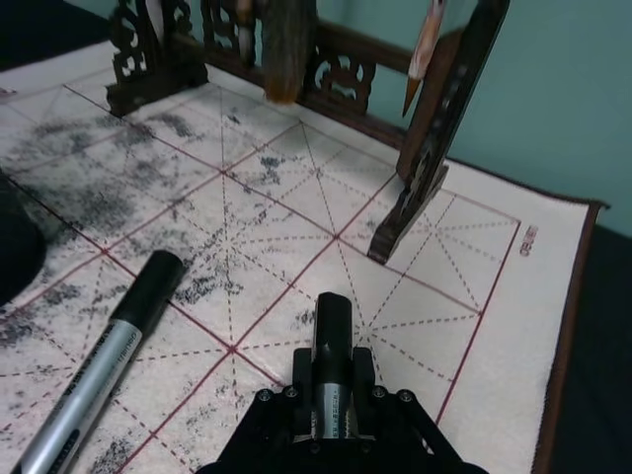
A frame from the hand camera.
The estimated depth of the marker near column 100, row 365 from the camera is 0.167 m.
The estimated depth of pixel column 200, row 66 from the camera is 0.364 m.
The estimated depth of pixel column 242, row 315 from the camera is 0.207 m.
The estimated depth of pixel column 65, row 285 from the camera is 0.207 m.
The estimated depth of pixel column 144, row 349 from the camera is 0.189 m.
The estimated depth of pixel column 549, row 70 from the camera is 0.269 m.
